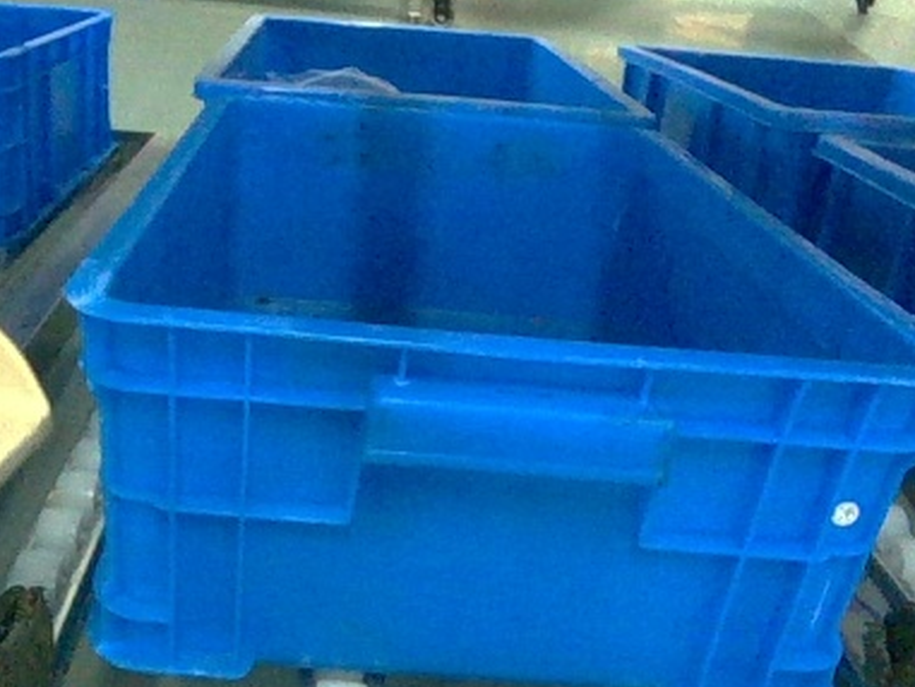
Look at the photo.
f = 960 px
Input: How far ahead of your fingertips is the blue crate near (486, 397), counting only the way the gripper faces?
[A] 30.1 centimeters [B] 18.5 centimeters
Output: B
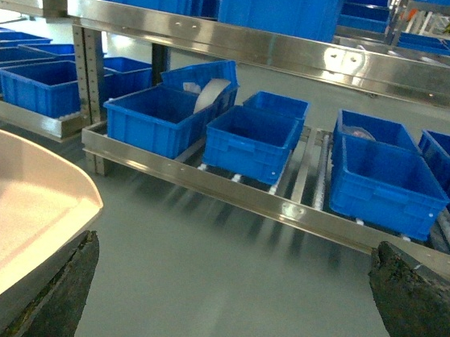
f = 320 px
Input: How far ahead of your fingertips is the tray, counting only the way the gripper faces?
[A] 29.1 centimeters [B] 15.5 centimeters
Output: B
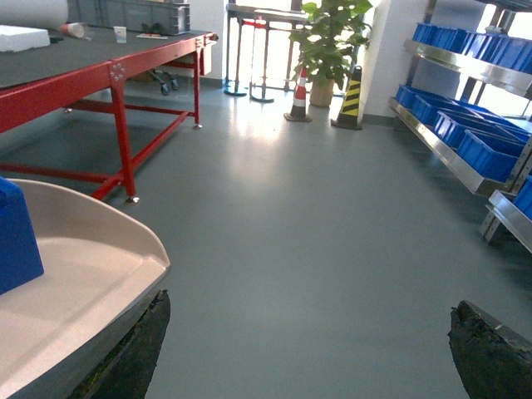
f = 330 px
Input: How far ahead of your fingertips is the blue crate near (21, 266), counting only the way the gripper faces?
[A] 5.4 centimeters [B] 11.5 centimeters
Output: B
